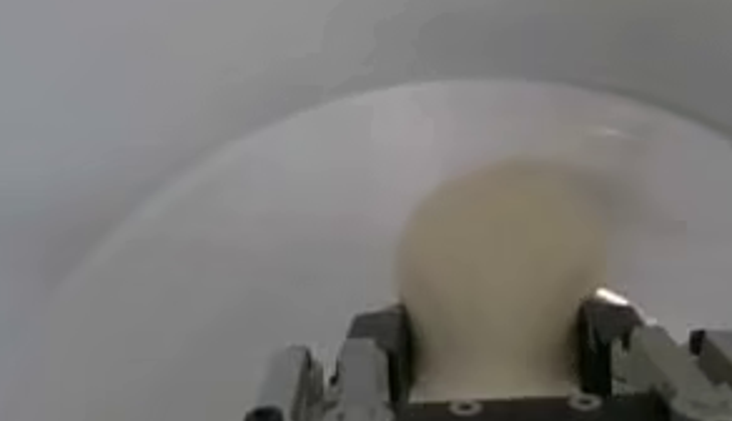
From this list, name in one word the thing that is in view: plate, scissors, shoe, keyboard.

Plate

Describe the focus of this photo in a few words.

Blurry and soft

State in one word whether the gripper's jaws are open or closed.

Open

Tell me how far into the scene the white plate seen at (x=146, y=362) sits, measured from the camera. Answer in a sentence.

The distance between the camera and the white plate seen at (x=146, y=362) comes out to 262 mm.

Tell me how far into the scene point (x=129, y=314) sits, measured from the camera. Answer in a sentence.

Point (x=129, y=314) is at a depth of 260 mm.

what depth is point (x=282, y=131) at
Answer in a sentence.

Judging by eye, point (x=282, y=131) is 254 mm from the camera.

